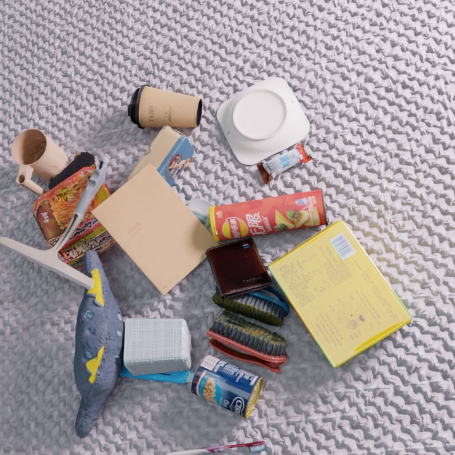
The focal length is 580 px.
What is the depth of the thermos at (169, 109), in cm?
120.9
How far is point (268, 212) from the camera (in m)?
1.06
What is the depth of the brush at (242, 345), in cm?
104.7
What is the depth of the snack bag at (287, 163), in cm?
113.6
